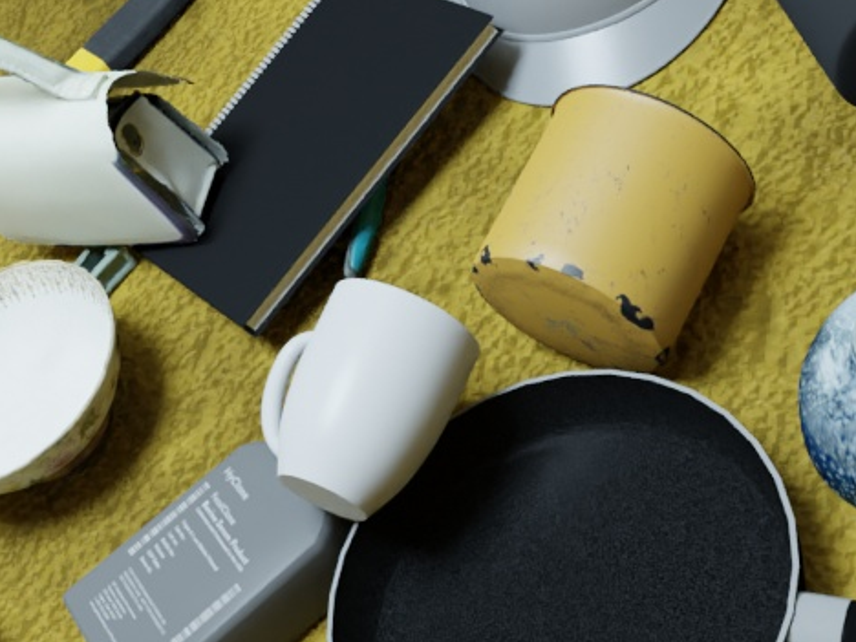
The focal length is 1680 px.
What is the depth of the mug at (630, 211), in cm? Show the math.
Edges: (678, 107), (550, 348)
Actual span ≈ 12.5 cm
Span in the image = √((678 - 550)² + (348 - 107)²) = 273 px
Depth = focal length · actual span / span in the image = 1680 · 12.5 / 273 = 76.9 cm
